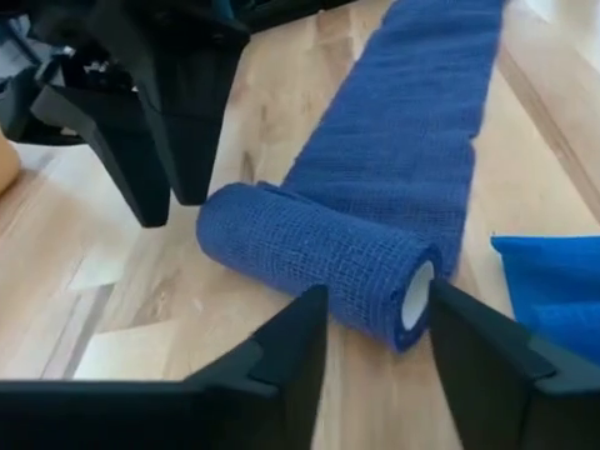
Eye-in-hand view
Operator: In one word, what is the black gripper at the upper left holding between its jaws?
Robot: Nothing
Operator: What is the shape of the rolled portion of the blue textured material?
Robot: The rolled portion is cylindrical.
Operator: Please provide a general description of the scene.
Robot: A partly unwound roll of blue, gauze-like material rests on a light wooden surface, with its loose strip extending toward the back. Black gripper fingers appear at the bottom edge, and another black gripper is visible at the upper left. A brighter blue item lies at the right edge.
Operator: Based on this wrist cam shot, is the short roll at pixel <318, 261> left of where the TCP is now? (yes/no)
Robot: yes
